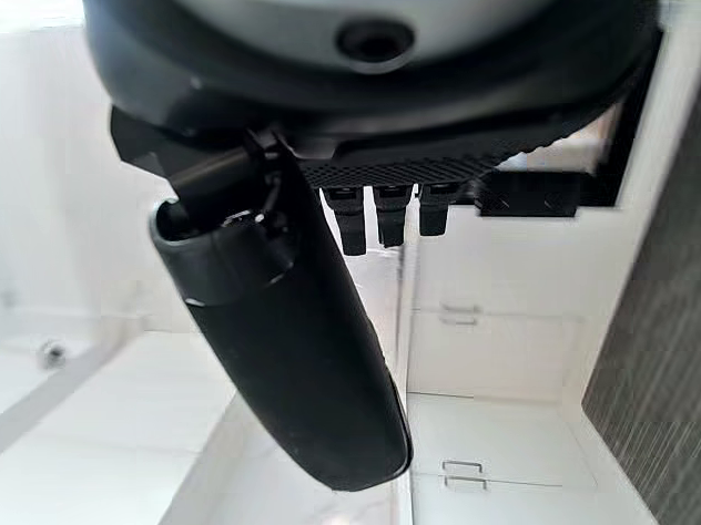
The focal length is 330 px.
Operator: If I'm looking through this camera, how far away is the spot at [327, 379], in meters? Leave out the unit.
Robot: 0.068
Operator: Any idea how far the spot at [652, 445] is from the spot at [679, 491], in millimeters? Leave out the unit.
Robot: 166
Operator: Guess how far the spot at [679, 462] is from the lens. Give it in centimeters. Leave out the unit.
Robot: 105.7
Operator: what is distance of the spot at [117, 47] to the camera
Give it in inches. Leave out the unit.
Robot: 1.7
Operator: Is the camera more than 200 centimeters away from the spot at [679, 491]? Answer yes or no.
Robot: No.
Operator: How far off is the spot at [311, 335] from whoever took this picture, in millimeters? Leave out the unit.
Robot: 65
